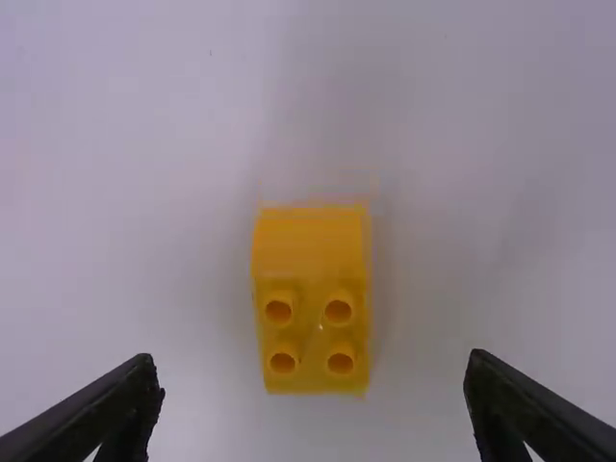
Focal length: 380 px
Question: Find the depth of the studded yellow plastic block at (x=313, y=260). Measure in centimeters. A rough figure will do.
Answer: 10 cm

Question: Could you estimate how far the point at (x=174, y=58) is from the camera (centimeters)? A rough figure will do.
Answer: 11 cm

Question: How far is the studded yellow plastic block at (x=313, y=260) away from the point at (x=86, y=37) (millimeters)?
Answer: 93 mm

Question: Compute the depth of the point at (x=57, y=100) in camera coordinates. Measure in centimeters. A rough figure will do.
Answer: 12 cm

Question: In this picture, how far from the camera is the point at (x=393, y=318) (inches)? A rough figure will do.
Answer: 5 in

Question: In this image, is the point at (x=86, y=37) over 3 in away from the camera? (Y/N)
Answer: Y

